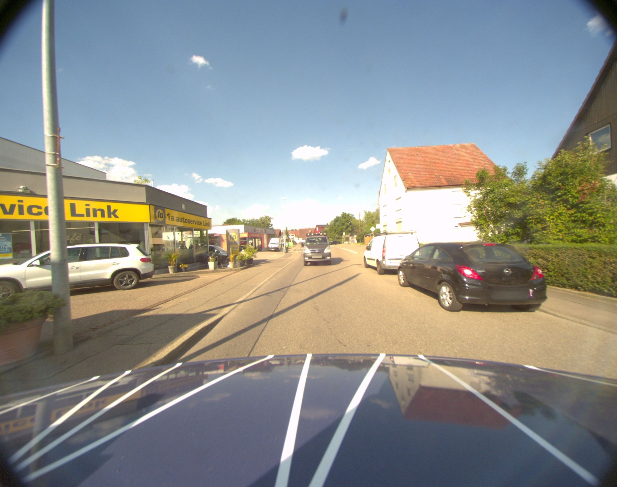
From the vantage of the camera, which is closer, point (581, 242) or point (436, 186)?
point (581, 242)

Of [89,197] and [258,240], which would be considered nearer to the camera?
[89,197]

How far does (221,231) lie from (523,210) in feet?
122

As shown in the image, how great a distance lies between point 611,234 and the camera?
5.25 meters

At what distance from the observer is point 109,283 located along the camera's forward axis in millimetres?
7301

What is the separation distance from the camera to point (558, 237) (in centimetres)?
620

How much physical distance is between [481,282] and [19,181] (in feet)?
45.3

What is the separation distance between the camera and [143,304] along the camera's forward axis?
6.28 meters

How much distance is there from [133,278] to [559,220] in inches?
531

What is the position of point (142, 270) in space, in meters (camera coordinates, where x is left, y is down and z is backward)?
(6.05, 0.87, -7.83)

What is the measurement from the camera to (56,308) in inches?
110

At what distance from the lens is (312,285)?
26.3 ft

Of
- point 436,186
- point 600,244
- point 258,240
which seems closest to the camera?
point 600,244

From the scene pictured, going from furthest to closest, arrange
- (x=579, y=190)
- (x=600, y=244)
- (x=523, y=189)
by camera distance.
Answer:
(x=523, y=189) → (x=579, y=190) → (x=600, y=244)

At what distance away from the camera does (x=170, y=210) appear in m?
11.5

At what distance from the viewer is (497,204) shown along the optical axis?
789cm

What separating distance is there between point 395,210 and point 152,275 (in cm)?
2474

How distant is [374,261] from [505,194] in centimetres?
523

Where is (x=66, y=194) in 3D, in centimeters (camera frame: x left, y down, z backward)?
(913, -195, -814)

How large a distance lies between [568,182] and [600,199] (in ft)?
2.58

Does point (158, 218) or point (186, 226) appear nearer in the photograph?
point (158, 218)

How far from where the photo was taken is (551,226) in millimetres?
6346

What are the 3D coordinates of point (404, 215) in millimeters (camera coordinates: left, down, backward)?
(-10253, -3295, -23423)
